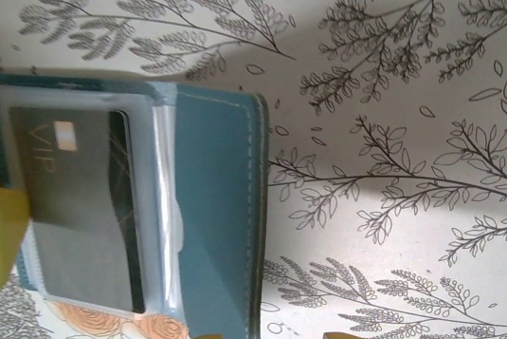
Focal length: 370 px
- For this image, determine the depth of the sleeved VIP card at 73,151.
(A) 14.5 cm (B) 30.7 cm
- A
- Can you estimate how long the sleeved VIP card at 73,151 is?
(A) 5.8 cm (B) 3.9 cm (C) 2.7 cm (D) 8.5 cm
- D
